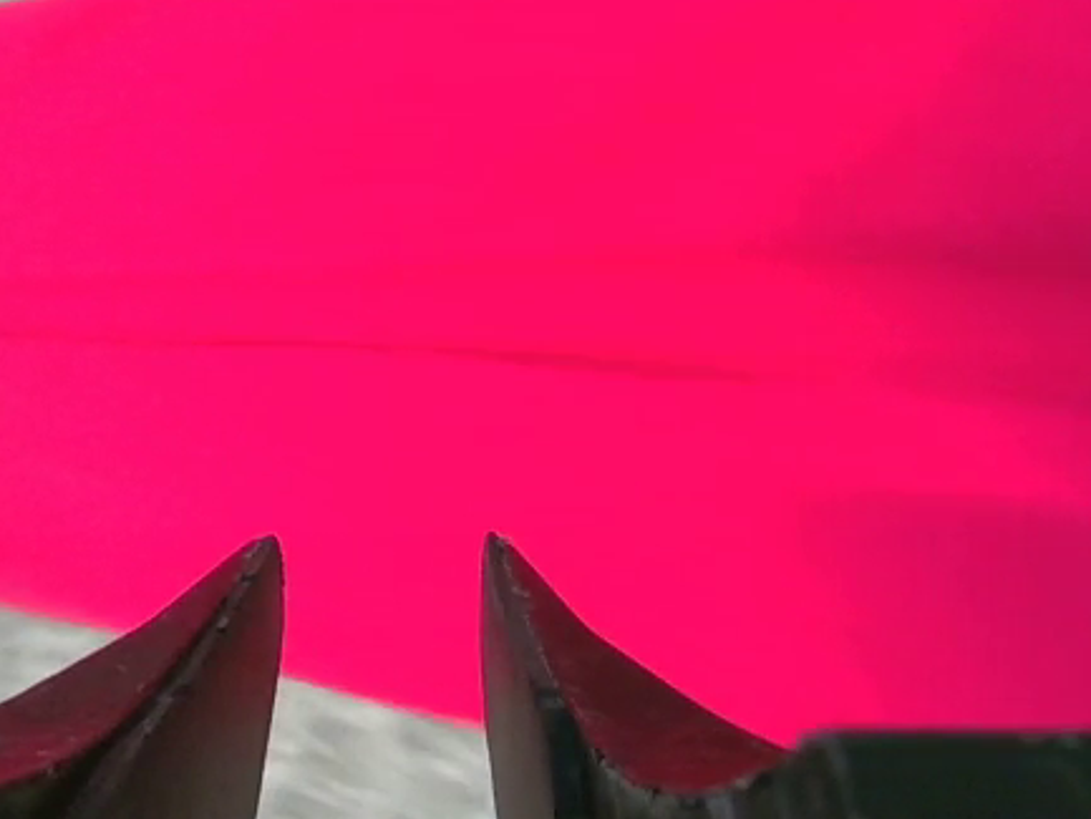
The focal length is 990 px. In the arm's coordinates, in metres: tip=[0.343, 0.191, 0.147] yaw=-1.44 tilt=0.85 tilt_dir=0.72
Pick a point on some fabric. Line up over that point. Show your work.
Fabric: pixel (699, 220)
Where the gripper would land: (668, 429)
Error right in the image: about 0.006 m
Error up in the image: about 0.054 m
Image right, in the arm's axes = (cos(yaw), sin(yaw)) = (cos(-1.44), sin(-1.44)) = (0.130, -0.991)
Image up, in the arm's axes = (-sin(yaw), cos(yaw)) = (0.991, 0.130)
Move = error right * image right + error up * image up = 0.006 * (0.130, -0.991) + 0.054 * (0.991, 0.130) = (0.054, 0.001) m
Target = tip + move = (0.343, 0.191) + (0.054, 0.001) = (0.397, 0.192) m
Distance to move = sqrt(0.054^2 + 0.001^2) = 0.054 m
Lined up to begin with (within 0.02 m)? 0.054 >= 0.02, so no
